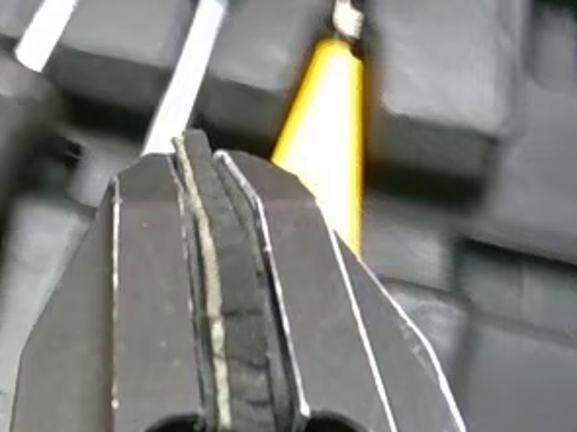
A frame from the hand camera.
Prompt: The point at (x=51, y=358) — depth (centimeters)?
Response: 5.9 cm

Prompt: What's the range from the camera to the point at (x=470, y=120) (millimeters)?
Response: 130 mm

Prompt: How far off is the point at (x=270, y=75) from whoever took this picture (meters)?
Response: 0.132 m

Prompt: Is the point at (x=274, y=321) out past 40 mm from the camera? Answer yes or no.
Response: yes

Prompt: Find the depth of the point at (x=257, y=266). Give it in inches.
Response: 2.7 in

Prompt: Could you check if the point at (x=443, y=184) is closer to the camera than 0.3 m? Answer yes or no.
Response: yes

